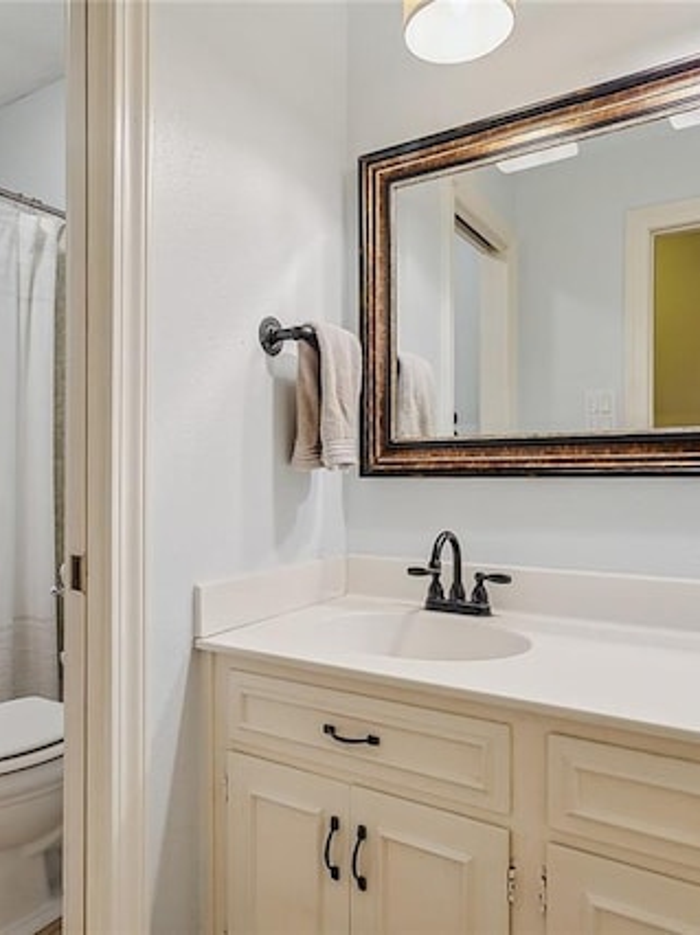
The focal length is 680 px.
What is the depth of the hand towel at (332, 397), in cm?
147.6
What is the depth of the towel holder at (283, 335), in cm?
146.6
